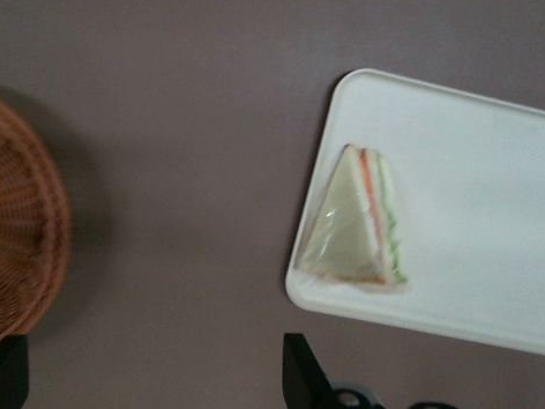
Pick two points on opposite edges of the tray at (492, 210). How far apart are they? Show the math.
True size ~ 26.5 cm
Opposite edges: (432, 332), (476, 96)
Size in pixels = sqrt((476 - 432)**2 + (332 - 96)**2) = 240 px
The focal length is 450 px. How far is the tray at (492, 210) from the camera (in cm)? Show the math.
Distance from the camera = focal length * true size / size in pixels = 450 * 26.5 / 240 = 49.7 cm
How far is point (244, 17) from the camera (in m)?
0.457
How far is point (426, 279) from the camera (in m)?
0.494
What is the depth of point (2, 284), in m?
0.451
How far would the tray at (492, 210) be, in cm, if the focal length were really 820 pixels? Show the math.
Distance from the camera = focal length * true size / size in pixels = 820 * 26.5 / 240 = 90.5 cm
